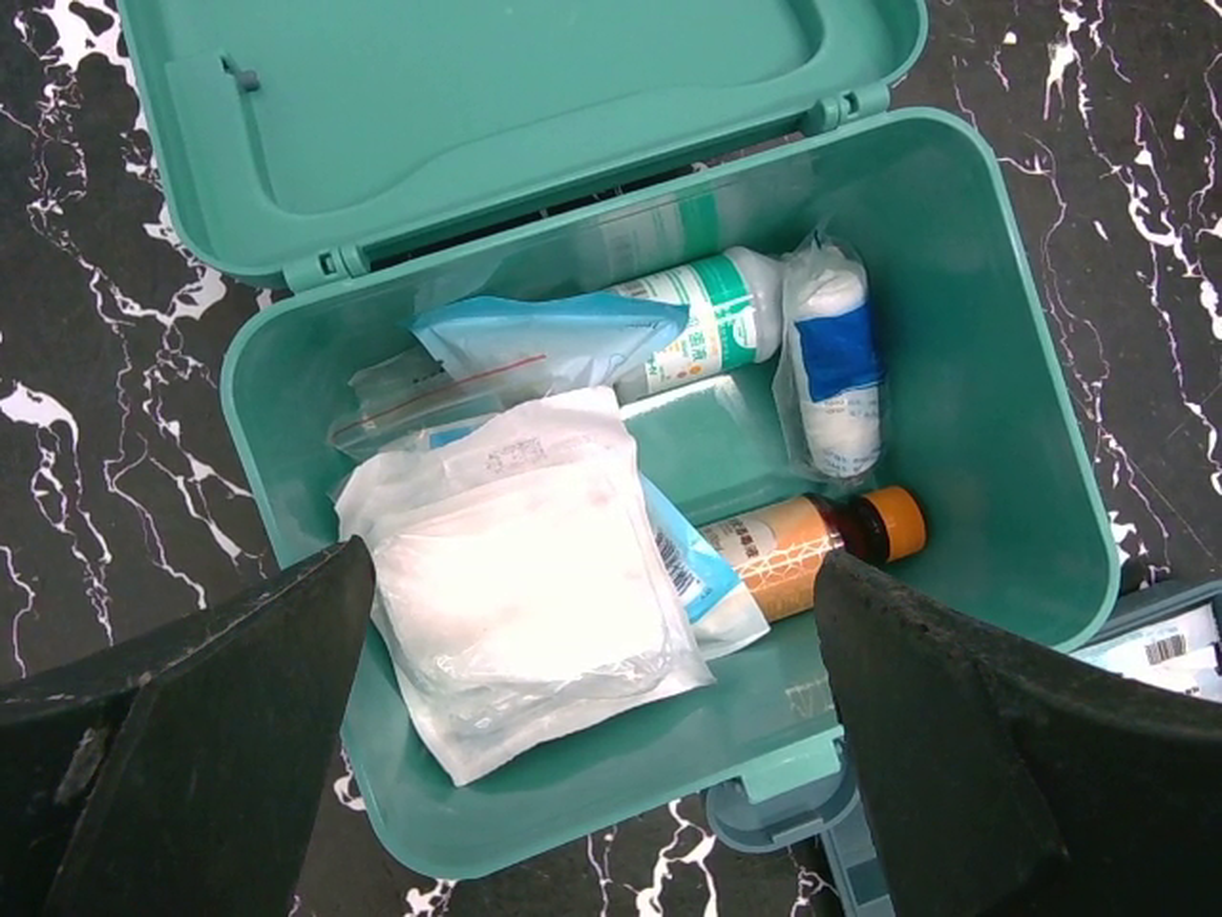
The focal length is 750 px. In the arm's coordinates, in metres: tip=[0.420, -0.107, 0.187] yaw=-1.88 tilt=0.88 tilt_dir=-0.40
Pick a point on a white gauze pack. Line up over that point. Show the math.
White gauze pack: at (518, 595)
Going straight down, the gripper lands at: (564, 528)
Error right in the picture: about -0.014 m
Error up in the picture: about -0.020 m
Picture right, in the arm's axes = (cos(yaw), sin(yaw)) = (cos(-1.88), sin(-1.88)) = (-0.304, -0.953)
Picture up, in the arm's axes = (-sin(yaw), cos(yaw)) = (0.953, -0.304)
Move = error right * picture right + error up * picture up = -0.014 * (-0.304, -0.953) + (-0.020) * (0.953, -0.304) = (-0.015, 0.019) m
New position = tip + move = (0.420, -0.107) + (-0.015, 0.019) = (0.405, -0.088) m
Length of the move = sqrt((-0.015)^2 + 0.019^2) = 0.024 m
Lined up already (within 0.02 m)? 0.024 >= 0.02, so no
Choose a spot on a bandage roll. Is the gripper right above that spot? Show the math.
Bandage roll: at (835, 365)
Going straight down, the gripper lands at: (564, 528)
Error right in the picture: about 0.101 m
Error up in the picture: about 0.055 m
Picture right, in the arm's axes = (cos(yaw), sin(yaw)) = (cos(-1.88), sin(-1.88)) = (-0.304, -0.953)
Picture up, in the arm's axes = (-sin(yaw), cos(yaw)) = (0.953, -0.304)
Move = error right * picture right + error up * picture up = 0.101 * (-0.304, -0.953) + 0.055 * (0.953, -0.304) = (0.022, -0.113) m
New position = tip + move = (0.420, -0.107) + (0.022, -0.113) = (0.442, -0.220) m
Length of the move = sqrt(0.022^2 + (-0.113)^2) = 0.115 m
Lined up (within 0.02 m)? 0.115 >= 0.02, so no
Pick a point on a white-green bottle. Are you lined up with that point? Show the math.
White-green bottle: at (707, 316)
Going straight down, the gripper lands at: (564, 528)
Error right in the picture: about 0.055 m
Error up in the picture: about 0.073 m
Picture right, in the arm's axes = (cos(yaw), sin(yaw)) = (cos(-1.88), sin(-1.88)) = (-0.304, -0.953)
Picture up, in the arm's axes = (-sin(yaw), cos(yaw)) = (0.953, -0.304)
Move = error right * picture right + error up * picture up = 0.055 * (-0.304, -0.953) + 0.073 * (0.953, -0.304) = (0.053, -0.075) m
New position = tip + move = (0.420, -0.107) + (0.053, -0.075) = (0.473, -0.182) m
Length of the move = sqrt(0.053^2 + (-0.075)^2) = 0.092 m
Lined up (within 0.02 m)? 0.092 >= 0.02, so no
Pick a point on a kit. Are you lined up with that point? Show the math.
Kit: at (993, 383)
Going straight down, the gripper lands at: (564, 528)
Error right in the picture: about 0.131 m
Error up in the picture: about 0.045 m
Picture right, in the arm's axes = (cos(yaw), sin(yaw)) = (cos(-1.88), sin(-1.88)) = (-0.304, -0.953)
Picture up, in the arm's axes = (-sin(yaw), cos(yaw)) = (0.953, -0.304)
Move = error right * picture right + error up * picture up = 0.131 * (-0.304, -0.953) + 0.045 * (0.953, -0.304) = (0.003, -0.139) m
New position = tip + move = (0.420, -0.107) + (0.003, -0.139) = (0.423, -0.246) m
Length of the move = sqrt(0.003^2 + (-0.139)^2) = 0.139 m
Lined up (within 0.02 m)? 0.139 >= 0.02, so no
